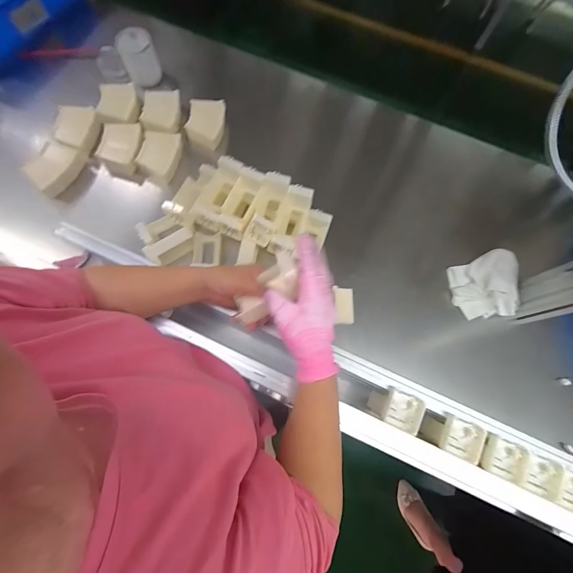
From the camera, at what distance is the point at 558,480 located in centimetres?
42.0

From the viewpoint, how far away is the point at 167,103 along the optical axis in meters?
0.72

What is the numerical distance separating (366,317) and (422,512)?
782mm

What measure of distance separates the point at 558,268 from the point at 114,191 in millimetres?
954

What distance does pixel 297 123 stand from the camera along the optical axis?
123.1 cm

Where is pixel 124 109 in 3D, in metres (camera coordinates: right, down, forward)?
(-0.380, -0.416, 0.703)

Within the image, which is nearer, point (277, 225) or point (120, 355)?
point (120, 355)

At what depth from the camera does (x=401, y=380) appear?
0.46 m

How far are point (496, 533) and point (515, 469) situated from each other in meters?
0.60

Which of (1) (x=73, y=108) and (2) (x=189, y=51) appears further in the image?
(2) (x=189, y=51)

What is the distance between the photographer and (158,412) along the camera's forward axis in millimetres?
252

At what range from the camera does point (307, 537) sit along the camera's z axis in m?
0.25

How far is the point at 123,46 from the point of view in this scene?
0.75m

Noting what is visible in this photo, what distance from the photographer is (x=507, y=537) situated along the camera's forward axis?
30.99 inches

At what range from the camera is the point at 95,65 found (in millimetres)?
792

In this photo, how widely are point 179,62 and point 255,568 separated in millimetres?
1231

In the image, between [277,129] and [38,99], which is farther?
[277,129]

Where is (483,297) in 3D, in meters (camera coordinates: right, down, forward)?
(0.414, 0.023, 0.629)

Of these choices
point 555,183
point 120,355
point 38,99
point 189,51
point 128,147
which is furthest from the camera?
point 555,183

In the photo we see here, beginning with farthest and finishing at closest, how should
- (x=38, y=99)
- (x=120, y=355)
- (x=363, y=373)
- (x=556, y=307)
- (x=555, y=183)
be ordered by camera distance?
(x=555, y=183) > (x=38, y=99) > (x=556, y=307) > (x=363, y=373) > (x=120, y=355)

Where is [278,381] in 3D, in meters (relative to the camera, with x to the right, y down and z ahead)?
(-0.012, 0.146, 0.459)

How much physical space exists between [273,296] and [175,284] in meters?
0.14

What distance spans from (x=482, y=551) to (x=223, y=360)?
908 millimetres
